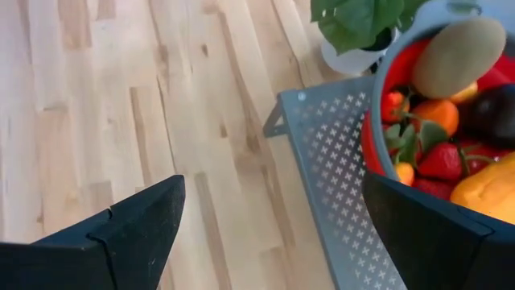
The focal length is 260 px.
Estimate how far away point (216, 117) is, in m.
0.407
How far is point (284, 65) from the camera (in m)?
0.444
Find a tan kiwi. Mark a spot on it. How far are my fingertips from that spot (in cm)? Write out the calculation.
Where the fingertips would meet: pixel (281, 188), depth: about 10.9 cm
Tan kiwi: pixel (460, 55), depth: about 20.6 cm
Forward = object depth - fingertip depth = 20.6 - 10.9 = 9.7 cm
Right of the fingertips: about 15.2 cm
Down from the fingertips: about -8.8 cm
Straight-line distance = sqrt(forward^2 + right^2 + down^2) = sqrt(9.7^2 + 15.2^2 + (-8.8)^2) = 20.1 cm
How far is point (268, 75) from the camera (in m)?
0.436
